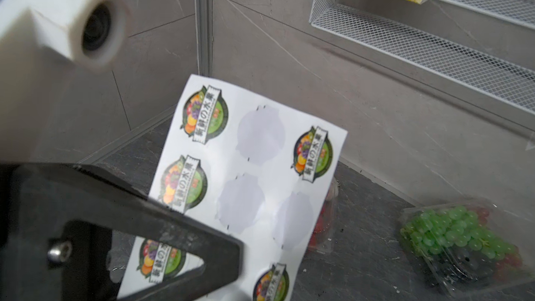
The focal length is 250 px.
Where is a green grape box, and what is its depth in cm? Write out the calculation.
Position in the image: (474, 251)
Edge pixels: (463, 201), (476, 293)
Apparent size = sqrt((476 - 463)^2 + (293 - 201)^2) = 93 px
True size: about 16.1 cm
Depth = focal length * true size / apparent size = 250 * 16.1 / 93 = 43.3 cm
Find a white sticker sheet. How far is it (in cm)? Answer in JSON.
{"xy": [265, 152], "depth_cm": 10.6}
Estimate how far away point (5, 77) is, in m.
0.081
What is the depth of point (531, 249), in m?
0.510
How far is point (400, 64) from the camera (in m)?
0.481
